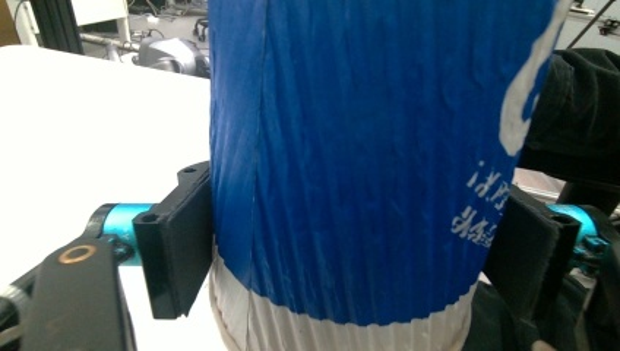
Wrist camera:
The distance of the spot at (10, 151) from the cup seen at (351, 160) is about 35 cm.
The distance from the spot at (3, 180) to the spot at (294, 158) is 30 cm.
The vector from the spot at (420, 296) to the spot at (44, 252) has a length of 24 cm.
The z-distance from the camera to the spot at (3, 180) is 24 cm.
Of the spot at (10, 151) and the cup seen at (351, 160), the camera is closer to the cup seen at (351, 160).
Depth-wise, the spot at (575, 91) exceeds the spot at (44, 252) by 6 cm.
